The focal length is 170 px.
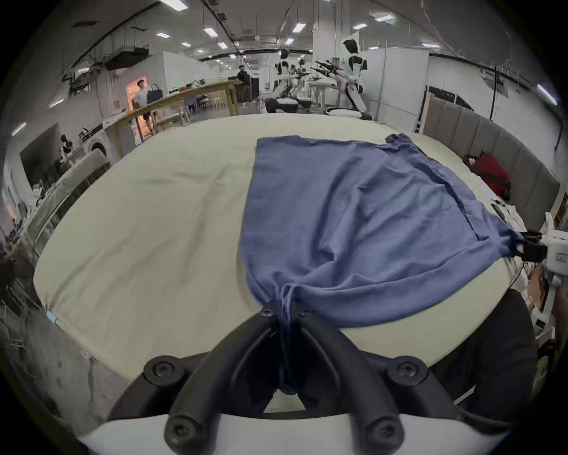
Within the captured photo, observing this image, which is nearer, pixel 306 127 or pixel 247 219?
pixel 247 219

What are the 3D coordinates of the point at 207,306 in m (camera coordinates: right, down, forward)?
(-0.074, 0.076, 0.140)

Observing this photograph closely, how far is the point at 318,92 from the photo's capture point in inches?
121.38

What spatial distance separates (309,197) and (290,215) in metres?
0.050

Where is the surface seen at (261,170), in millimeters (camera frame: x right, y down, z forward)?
(-42, -106, 298)

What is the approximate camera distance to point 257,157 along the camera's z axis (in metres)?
0.345

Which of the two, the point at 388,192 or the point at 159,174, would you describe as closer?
the point at 388,192

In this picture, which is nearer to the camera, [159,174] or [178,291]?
[178,291]

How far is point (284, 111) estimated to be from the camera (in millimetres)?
3034

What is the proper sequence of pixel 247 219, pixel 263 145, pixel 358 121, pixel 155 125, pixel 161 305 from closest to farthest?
pixel 161 305
pixel 247 219
pixel 263 145
pixel 358 121
pixel 155 125

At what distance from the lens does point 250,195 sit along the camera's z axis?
24.7 cm

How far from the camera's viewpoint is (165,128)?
7.216 feet

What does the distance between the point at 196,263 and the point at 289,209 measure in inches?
5.40

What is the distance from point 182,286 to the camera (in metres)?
0.152

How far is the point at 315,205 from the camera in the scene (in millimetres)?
232

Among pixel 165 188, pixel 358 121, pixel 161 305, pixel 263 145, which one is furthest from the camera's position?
pixel 358 121

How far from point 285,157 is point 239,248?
9.40 inches

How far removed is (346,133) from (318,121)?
0.222m

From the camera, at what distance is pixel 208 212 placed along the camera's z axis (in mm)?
229

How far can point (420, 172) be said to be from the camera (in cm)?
32.9

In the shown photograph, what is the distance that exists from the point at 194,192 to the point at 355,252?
27.1 cm

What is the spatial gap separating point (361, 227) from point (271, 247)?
12.1 centimetres

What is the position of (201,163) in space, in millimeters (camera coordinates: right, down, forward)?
(-202, -159, 362)
